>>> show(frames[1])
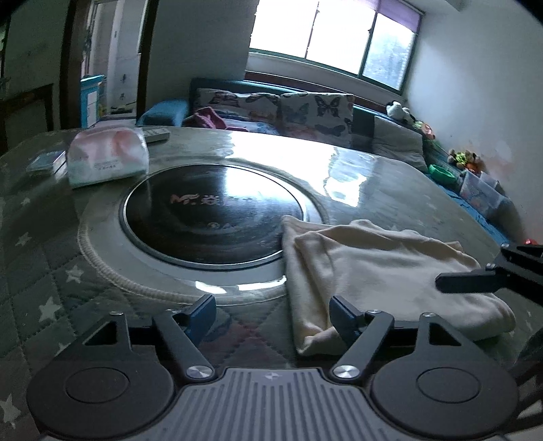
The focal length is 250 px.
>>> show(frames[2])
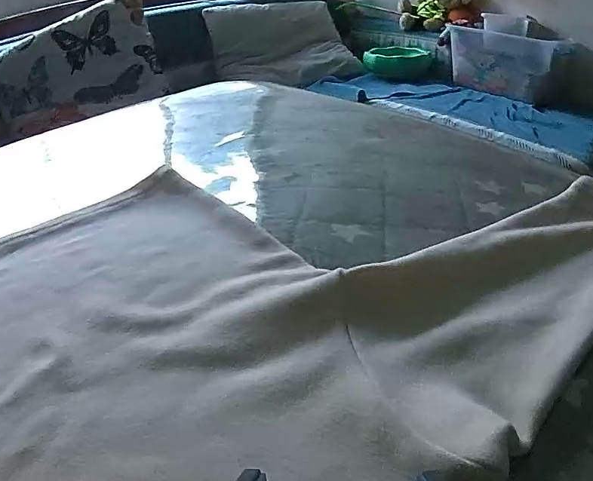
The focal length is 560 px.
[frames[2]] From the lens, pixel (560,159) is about one hundred thirty-five centimetres away.
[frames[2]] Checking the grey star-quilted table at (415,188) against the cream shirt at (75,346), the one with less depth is the cream shirt.
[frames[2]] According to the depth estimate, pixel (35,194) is forty-two centimetres from the camera.
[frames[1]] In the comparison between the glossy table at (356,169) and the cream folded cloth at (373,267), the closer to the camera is the cream folded cloth.
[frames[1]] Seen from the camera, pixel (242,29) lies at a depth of one hundred thirty-eight centimetres.
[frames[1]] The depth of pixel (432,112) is two hundred nine centimetres.
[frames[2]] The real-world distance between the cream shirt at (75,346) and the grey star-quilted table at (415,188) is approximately twenty-five centimetres.
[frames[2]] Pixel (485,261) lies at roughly twenty-six centimetres from the camera.
